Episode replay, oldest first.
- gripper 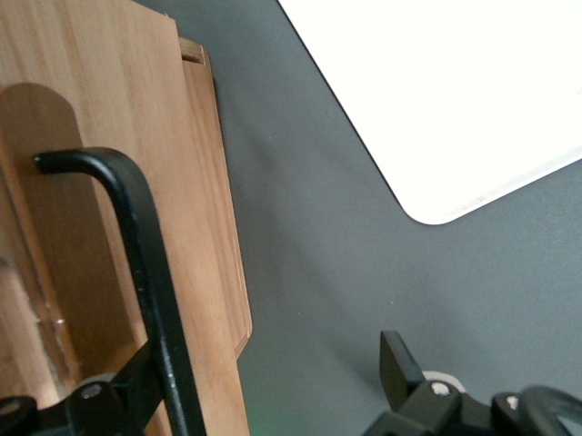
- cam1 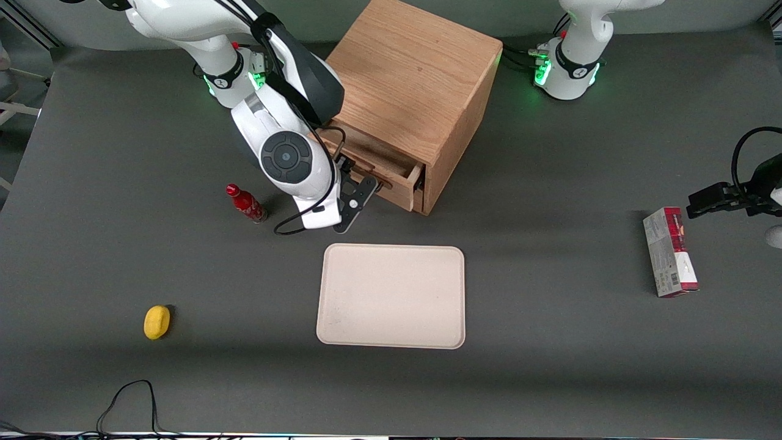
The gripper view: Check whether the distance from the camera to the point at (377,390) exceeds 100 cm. No
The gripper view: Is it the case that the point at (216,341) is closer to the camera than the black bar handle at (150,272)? No
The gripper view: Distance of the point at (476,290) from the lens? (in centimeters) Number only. 37.4
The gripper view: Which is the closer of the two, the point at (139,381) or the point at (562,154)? point at (139,381)
